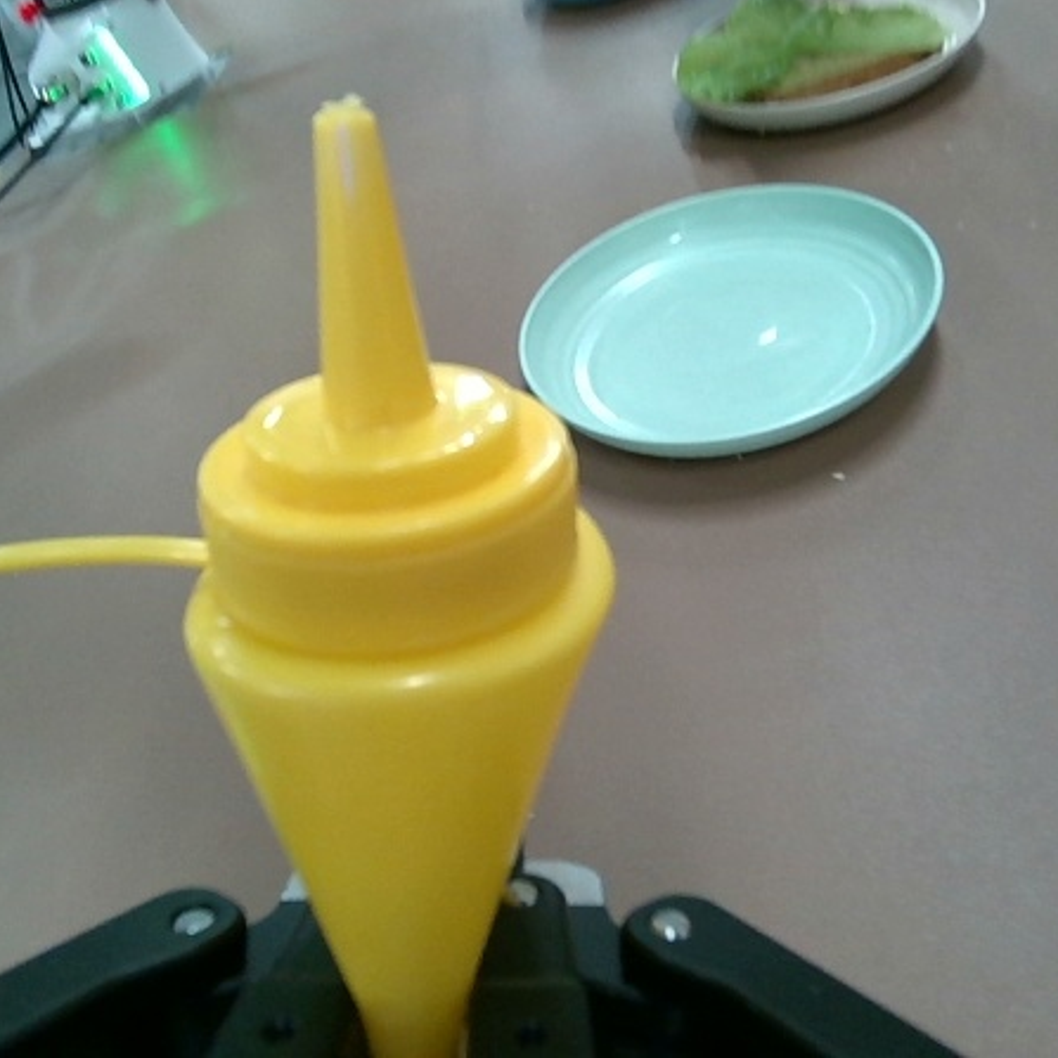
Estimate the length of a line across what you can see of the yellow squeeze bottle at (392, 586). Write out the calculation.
True size ~ 3.2 cm
Edge pixels: (202, 523), (586, 650)
Size in the image = sqrt((586 - 202)**2 + (650 - 523)**2) = 404 px
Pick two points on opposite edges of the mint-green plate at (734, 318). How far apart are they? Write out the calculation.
True size ~ 19.4 cm
Edge pixels: (521, 363), (943, 279)
Size in the image = sqrt((943 - 521)**2 + (363 - 279)**2) = 430 px
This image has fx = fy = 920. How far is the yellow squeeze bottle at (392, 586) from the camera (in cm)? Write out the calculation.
Depth = focal length * true size / size in the image = 920 * 3.2 / 404 = 7.3 cm
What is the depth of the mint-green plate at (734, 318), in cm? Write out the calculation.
Depth = focal length * true size / size in the image = 920 * 19.4 / 430 = 41.5 cm
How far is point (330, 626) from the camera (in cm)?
6.8
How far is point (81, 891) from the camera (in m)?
0.343
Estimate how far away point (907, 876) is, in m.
0.261
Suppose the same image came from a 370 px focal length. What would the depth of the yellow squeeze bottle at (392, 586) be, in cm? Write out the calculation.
Depth = focal length * true size / size in the image = 370 * 3.2 / 404 = 2.9 cm
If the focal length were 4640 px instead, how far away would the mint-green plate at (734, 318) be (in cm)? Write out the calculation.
Depth = focal length * true size / size in the image = 4640 * 19.4 / 430 = 209.3 cm
